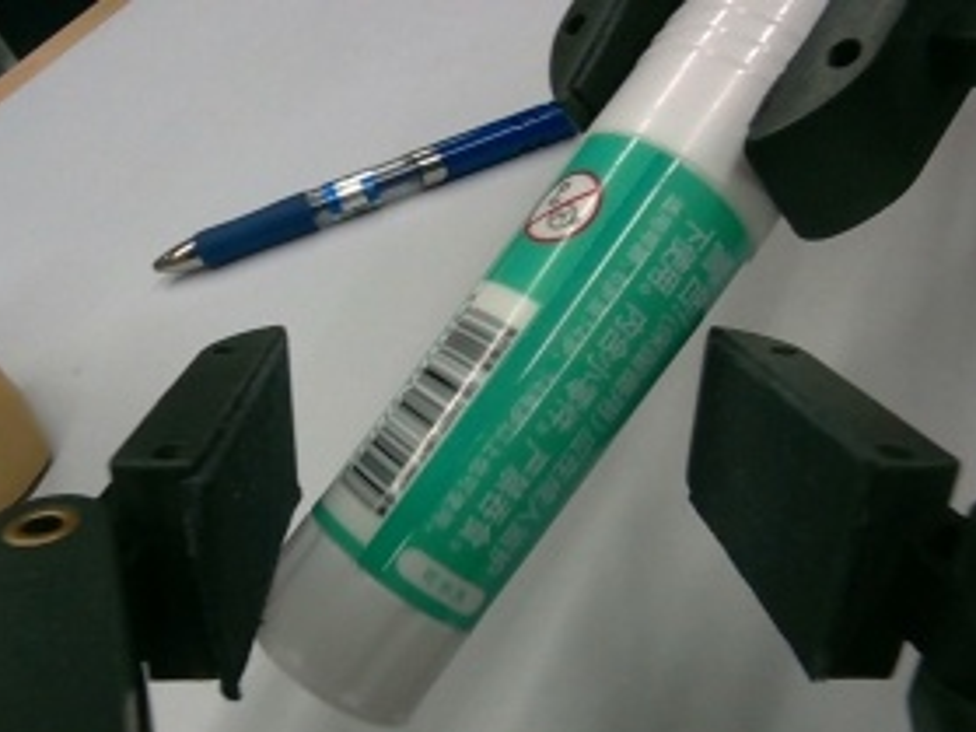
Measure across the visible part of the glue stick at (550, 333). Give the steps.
True span ≈ 2.1 cm
Edges: (484, 285), (639, 398)
Span in the image = √((639 - 484)² + (398 - 285)²) = 192 px
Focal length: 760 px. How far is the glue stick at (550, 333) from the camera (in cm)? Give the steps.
Depth = focal length · true span / span in the image = 760 · 2.1 / 192 = 8.3 cm
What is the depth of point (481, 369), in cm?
8.0
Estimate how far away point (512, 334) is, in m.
0.080
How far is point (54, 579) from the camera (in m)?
0.062
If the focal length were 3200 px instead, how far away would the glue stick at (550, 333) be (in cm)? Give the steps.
Depth = focal length · true span / span in the image = 3200 · 2.1 / 192 = 35.0 cm
